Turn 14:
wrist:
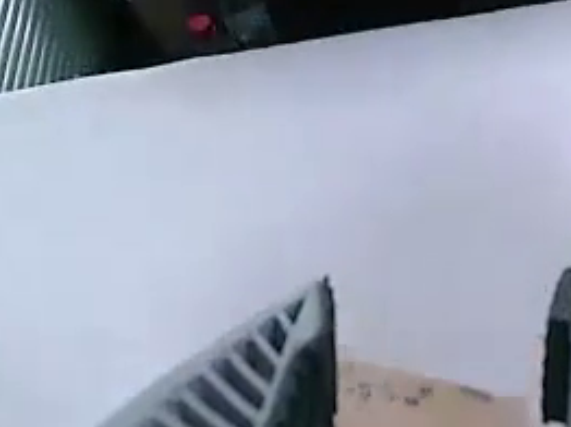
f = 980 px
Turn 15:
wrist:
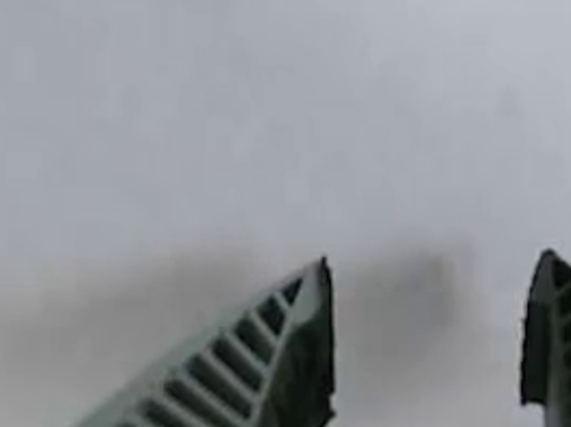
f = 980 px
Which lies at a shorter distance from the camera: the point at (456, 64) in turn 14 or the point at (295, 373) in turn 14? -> point at (295, 373) in turn 14
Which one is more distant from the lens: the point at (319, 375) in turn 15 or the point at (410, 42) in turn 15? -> point at (410, 42) in turn 15
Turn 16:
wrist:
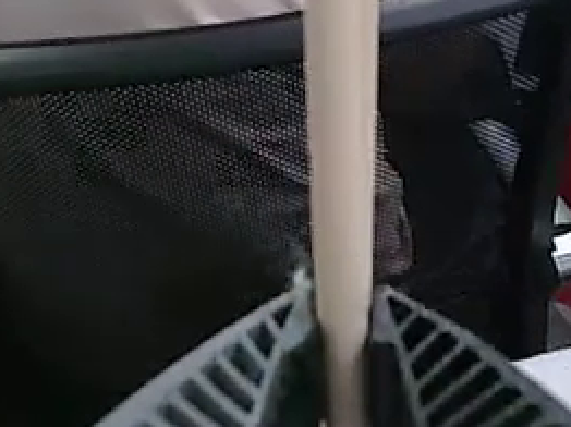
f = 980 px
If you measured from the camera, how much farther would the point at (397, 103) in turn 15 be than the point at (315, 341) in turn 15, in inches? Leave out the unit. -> 1.5
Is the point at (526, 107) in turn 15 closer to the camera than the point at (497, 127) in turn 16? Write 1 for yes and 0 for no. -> 1
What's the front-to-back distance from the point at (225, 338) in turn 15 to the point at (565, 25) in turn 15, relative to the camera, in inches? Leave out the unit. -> 1.8
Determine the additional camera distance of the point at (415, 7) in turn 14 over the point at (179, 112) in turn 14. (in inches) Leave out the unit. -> 10.5
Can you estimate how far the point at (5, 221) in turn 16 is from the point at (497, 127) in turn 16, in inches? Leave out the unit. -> 12.2
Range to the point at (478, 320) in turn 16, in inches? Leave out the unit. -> 29.5
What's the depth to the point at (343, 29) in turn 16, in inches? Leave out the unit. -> 4.7
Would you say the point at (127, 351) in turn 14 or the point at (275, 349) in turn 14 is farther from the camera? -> point at (127, 351) in turn 14
